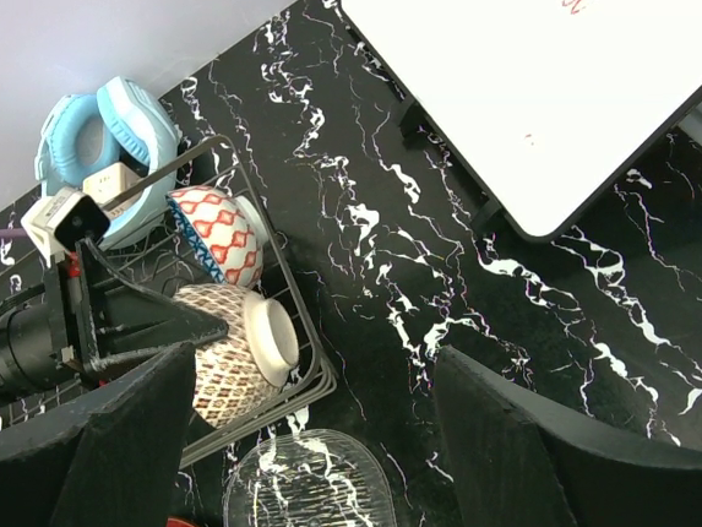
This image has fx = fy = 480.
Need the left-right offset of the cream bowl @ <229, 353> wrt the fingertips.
Left: 54 mm
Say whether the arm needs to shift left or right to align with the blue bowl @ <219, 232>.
Left
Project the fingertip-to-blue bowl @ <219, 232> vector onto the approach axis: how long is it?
~205 mm
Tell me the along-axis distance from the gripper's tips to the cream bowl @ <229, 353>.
~95 mm
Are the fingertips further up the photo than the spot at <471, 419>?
Yes
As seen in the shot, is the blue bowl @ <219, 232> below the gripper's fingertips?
No
